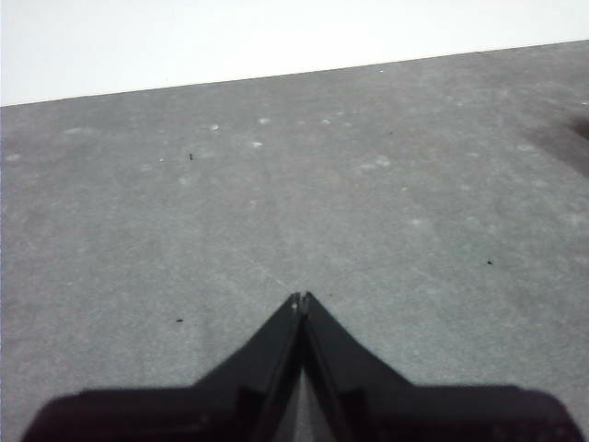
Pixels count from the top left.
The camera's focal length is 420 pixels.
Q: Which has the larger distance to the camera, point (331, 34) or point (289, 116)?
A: point (331, 34)
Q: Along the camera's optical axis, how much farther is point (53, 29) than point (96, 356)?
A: 14.4 in
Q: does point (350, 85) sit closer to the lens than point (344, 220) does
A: no
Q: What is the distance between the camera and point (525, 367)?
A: 9.1 in
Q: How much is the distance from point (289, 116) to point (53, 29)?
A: 15.1 in
